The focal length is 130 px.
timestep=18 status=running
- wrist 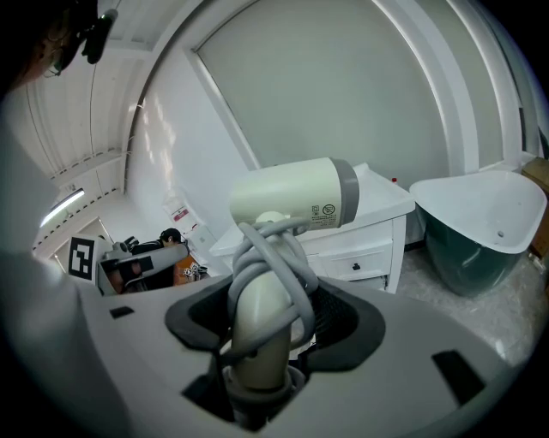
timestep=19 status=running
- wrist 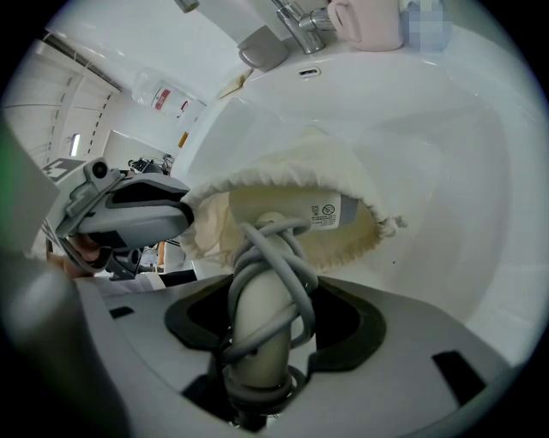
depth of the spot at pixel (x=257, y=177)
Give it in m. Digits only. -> 0.079
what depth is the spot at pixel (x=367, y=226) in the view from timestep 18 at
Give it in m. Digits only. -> 0.389
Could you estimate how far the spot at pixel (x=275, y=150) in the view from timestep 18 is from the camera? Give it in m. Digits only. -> 0.954
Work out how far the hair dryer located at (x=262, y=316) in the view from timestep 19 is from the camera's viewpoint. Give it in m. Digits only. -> 0.054
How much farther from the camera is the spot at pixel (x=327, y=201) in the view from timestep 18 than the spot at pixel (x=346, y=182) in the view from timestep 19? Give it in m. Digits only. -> 0.021
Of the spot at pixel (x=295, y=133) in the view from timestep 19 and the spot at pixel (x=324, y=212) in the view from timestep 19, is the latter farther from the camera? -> No.
